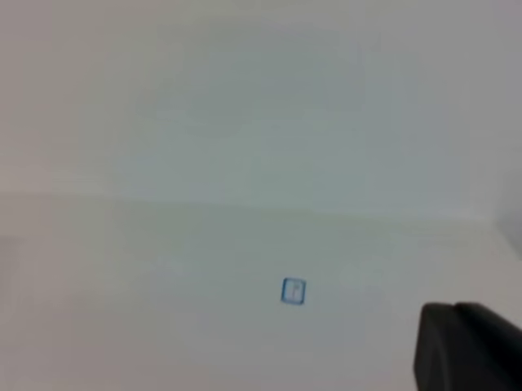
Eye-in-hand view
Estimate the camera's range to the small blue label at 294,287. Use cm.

55.8

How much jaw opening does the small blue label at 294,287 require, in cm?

2.5

